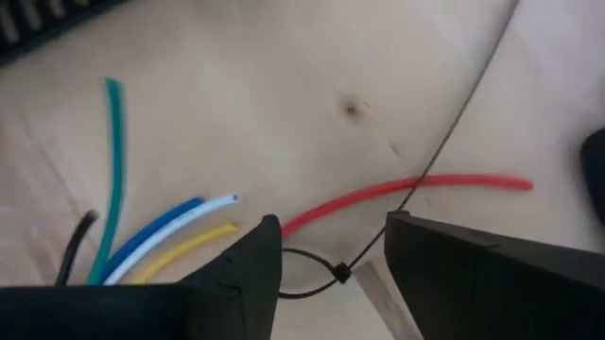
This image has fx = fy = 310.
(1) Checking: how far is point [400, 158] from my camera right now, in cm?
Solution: 12.9 centimetres.
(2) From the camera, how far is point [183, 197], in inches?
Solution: 5.5 inches.
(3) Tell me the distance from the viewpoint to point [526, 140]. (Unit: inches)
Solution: 4.8 inches.
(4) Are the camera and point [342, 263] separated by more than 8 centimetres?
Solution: Yes.
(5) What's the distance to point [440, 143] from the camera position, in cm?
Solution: 12.7 centimetres.
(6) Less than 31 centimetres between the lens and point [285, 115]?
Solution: Yes.
